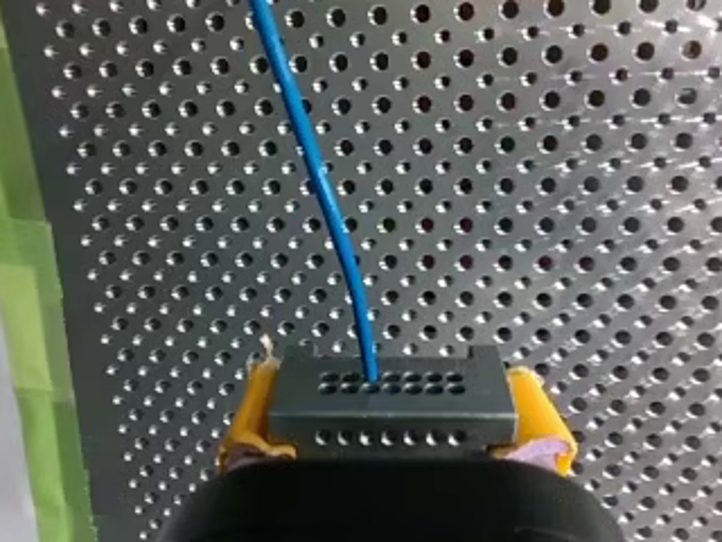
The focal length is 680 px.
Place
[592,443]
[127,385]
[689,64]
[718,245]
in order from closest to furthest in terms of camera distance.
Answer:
1. [689,64]
2. [718,245]
3. [592,443]
4. [127,385]

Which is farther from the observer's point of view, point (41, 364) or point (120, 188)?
point (41, 364)

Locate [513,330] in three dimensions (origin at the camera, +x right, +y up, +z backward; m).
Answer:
(0.081, -0.032, -0.360)

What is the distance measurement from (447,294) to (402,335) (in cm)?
3.5

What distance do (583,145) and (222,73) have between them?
0.182m

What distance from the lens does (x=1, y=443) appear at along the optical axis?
452mm

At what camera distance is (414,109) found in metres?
0.333

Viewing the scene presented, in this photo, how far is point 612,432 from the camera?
14.49 inches

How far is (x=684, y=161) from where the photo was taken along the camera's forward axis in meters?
0.318

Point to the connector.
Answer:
(391, 403)

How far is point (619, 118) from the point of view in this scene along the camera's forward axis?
0.321 m

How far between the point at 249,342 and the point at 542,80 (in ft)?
0.691

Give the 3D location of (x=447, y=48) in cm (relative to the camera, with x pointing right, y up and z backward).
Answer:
(4.1, 10.4, -32.2)

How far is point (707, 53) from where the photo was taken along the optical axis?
0.303 metres

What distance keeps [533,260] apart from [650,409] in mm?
107

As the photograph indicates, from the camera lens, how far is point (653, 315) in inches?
13.54

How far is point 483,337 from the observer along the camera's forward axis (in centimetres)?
36.4

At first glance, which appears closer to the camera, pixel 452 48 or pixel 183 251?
pixel 452 48
